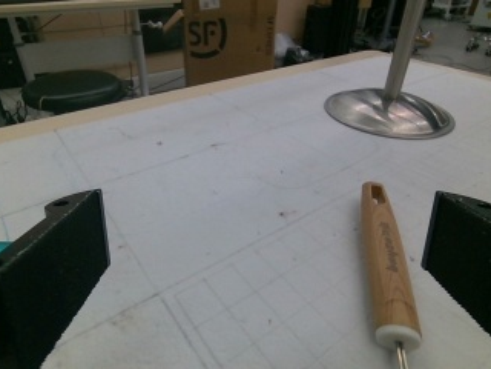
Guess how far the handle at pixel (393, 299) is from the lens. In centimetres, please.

16.6 centimetres

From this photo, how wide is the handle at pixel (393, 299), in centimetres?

2.1 centimetres

